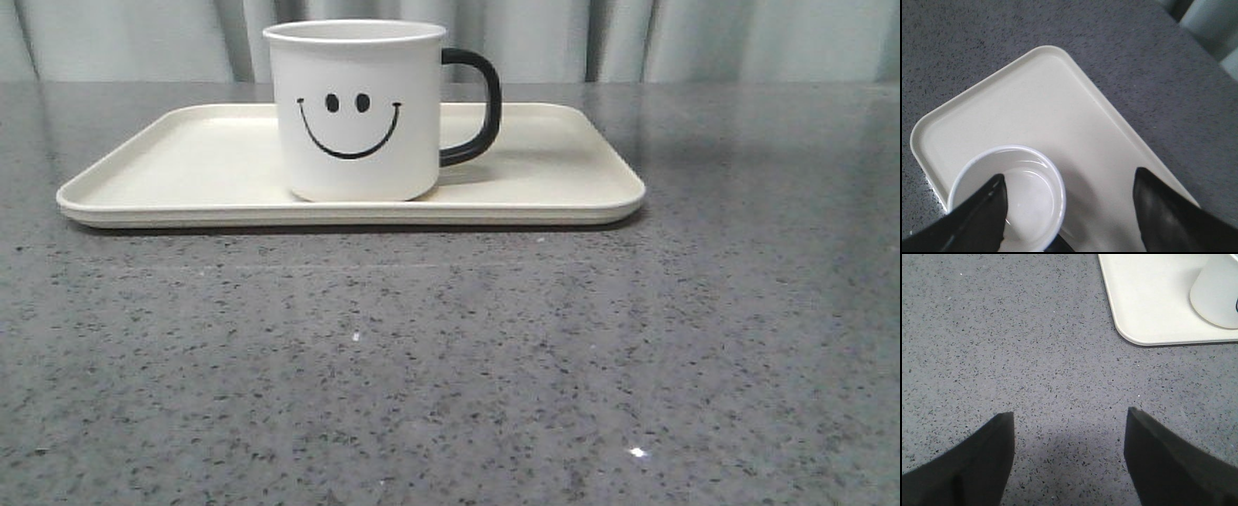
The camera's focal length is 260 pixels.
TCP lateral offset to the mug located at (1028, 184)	left: 0.05 meters
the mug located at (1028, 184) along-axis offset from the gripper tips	0.15 meters
